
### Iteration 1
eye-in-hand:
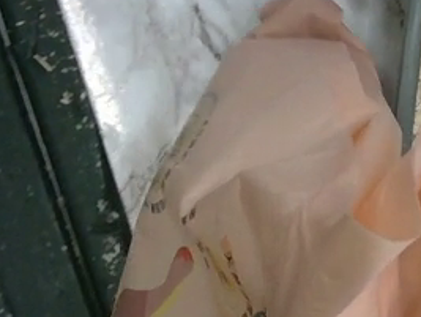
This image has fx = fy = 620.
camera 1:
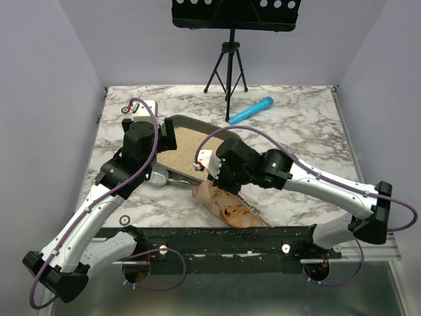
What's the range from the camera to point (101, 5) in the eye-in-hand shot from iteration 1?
about 340 millimeters

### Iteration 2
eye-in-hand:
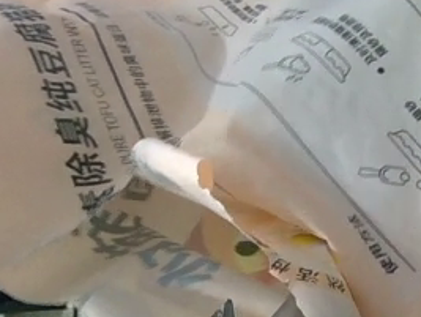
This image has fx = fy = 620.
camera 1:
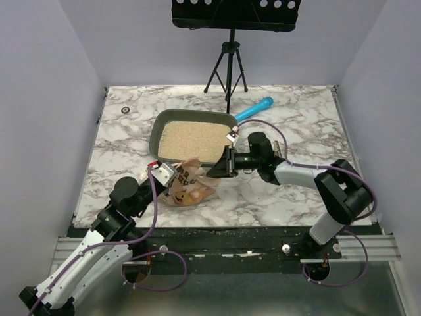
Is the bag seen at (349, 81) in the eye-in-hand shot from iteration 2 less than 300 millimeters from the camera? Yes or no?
yes
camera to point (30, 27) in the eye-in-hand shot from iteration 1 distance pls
about 348 millimeters
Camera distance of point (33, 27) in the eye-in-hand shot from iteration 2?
about 207 millimeters
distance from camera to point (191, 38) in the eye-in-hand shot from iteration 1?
about 338 millimeters
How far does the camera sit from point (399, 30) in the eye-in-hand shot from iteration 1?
about 328 millimeters
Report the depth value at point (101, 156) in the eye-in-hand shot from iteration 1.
about 357 millimeters
